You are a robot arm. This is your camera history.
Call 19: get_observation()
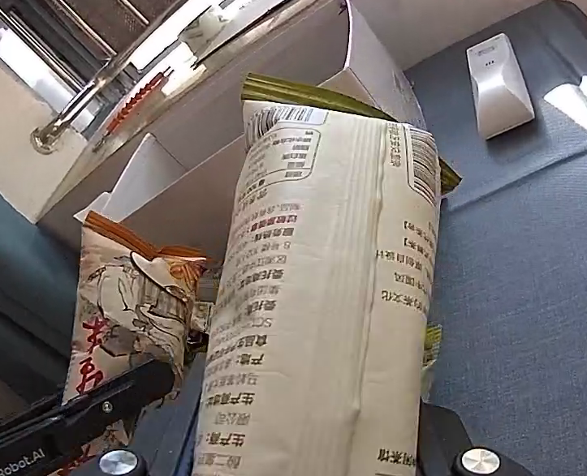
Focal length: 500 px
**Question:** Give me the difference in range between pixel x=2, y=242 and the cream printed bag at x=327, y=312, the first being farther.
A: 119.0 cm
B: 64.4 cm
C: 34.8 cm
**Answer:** B

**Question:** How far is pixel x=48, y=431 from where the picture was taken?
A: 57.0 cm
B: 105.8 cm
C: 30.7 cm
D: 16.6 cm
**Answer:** D

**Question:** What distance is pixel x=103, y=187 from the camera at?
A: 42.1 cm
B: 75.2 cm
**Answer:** B

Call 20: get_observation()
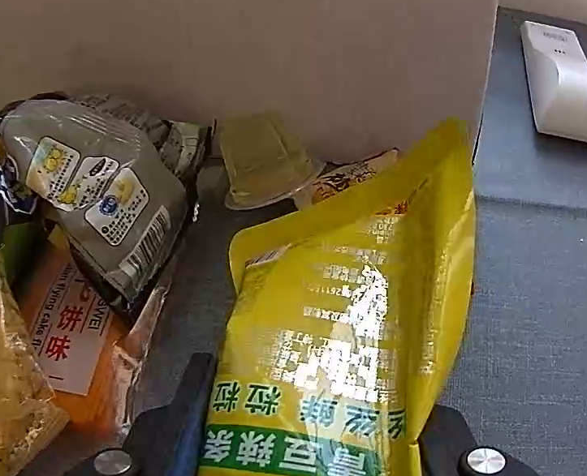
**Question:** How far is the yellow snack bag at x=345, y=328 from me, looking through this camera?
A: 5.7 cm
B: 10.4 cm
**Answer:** B

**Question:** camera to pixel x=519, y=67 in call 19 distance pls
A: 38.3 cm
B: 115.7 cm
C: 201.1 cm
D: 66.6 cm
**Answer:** A

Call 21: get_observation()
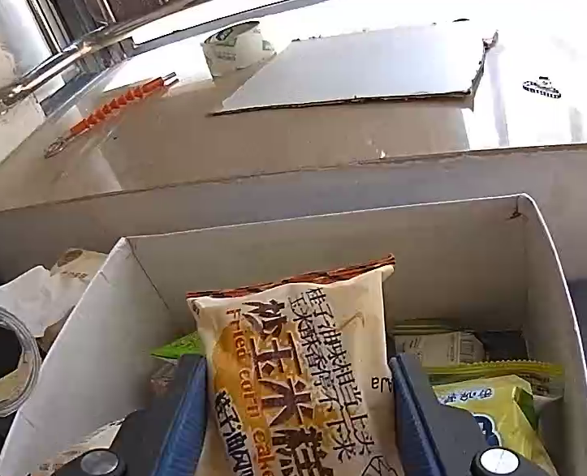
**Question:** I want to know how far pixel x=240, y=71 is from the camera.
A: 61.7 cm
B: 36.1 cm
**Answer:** A

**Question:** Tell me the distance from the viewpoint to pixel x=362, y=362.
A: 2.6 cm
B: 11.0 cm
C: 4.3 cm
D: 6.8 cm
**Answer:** B

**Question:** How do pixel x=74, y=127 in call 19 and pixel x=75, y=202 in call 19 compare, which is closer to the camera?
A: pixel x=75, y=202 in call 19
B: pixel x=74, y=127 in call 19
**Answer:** A

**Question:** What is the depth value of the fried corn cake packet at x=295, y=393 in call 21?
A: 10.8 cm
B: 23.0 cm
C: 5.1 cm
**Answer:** A

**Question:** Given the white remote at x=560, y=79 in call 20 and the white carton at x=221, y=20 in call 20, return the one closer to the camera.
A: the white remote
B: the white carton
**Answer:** B

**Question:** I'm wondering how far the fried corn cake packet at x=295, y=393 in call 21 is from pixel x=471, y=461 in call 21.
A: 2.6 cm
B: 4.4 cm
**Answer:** B

